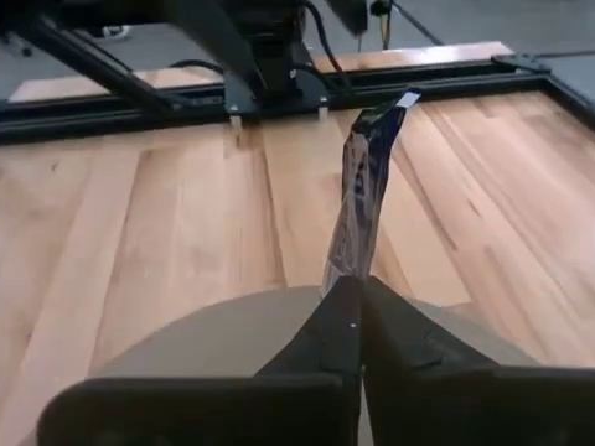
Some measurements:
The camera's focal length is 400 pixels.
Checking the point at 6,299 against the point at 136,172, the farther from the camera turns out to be the point at 136,172.
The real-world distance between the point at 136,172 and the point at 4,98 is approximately 260 millimeters.
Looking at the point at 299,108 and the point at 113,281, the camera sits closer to the point at 113,281.
